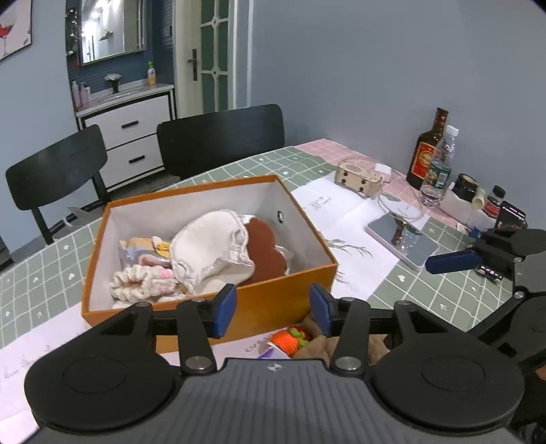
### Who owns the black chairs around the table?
The photo can't show who owns the chairs, so I can't tell.

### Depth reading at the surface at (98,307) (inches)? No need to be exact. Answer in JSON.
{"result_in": 10}

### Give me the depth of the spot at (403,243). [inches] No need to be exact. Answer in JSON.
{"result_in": 19}

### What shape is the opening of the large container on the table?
It is roughly rectangular.

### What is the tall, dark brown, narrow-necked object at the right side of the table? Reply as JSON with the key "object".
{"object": "bottle"}

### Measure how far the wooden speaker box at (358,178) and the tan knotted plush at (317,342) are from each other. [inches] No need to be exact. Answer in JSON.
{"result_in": 18}

